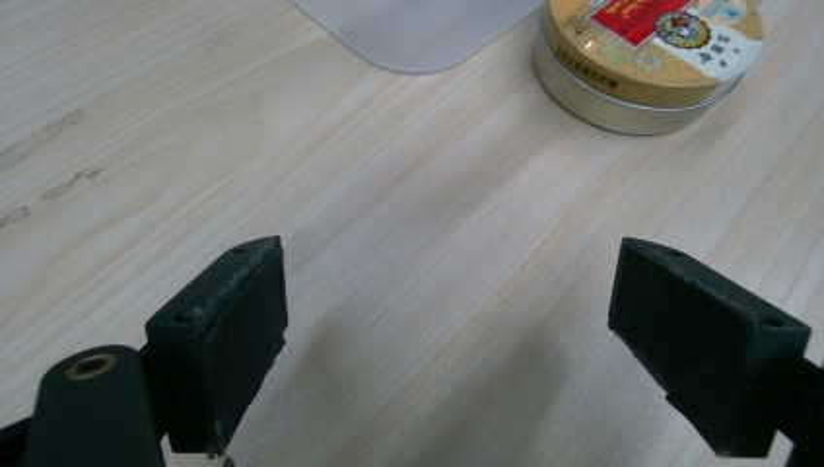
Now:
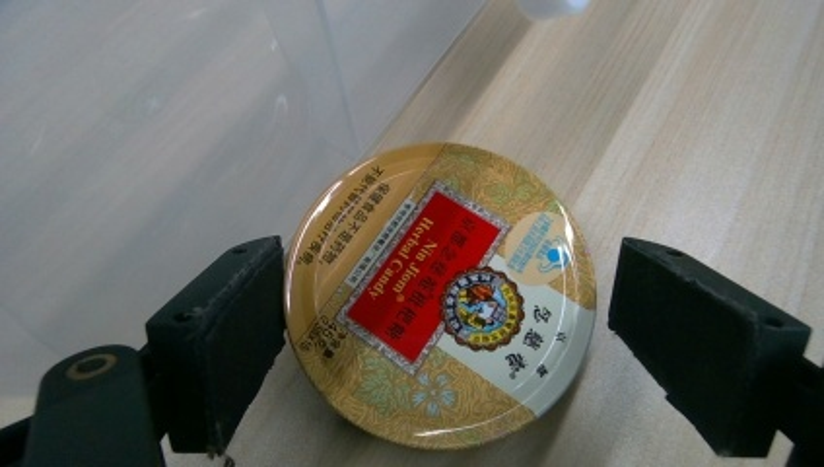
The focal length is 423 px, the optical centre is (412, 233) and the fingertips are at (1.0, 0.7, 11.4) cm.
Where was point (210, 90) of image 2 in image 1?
out of view
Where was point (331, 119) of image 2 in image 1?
out of view
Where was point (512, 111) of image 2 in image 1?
out of view
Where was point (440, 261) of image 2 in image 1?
[653, 4]
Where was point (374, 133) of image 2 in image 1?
out of view
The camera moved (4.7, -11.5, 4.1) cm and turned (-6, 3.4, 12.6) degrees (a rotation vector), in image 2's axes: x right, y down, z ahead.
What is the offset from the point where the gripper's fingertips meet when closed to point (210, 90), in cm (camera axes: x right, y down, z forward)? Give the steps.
Match in image 1: out of view, so can't triangulate
Estimated depth ≈ 14.4 cm
Right of the camera = (x - centre x) · depth / focal length = (210 - 412) · 14.4 / 423 = -6.9 cm
Down from the camera = (y - centre y) · depth / focal length = (90 - 233) · 14.4 / 423 = -4.9 cm
Offset = (right, down, depth) - fingertips = (-6.9, -4.9, 14.4) - (1.0, 0.7, 11.4) = (-7.9, -5.6, 3.0) cm
Between the fingers? no
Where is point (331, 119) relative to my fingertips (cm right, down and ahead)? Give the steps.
Match in image 1: out of view, so can't triangulate
Estimated depth ≈ 13.9 cm
Right of the camera = (x - centre x) · depth / focal length = (331 - 412) · 13.9 / 423 = -2.7 cm
Down from the camera = (y - centre y) · depth / focal length = (119 - 233) · 13.9 / 423 = -3.7 cm
Offset = (right, down, depth) - fingertips = (-2.7, -3.7, 13.9) - (1.0, 0.7, 11.4) = (-3.7, -4.4, 2.5) cm
Between the fingers? no
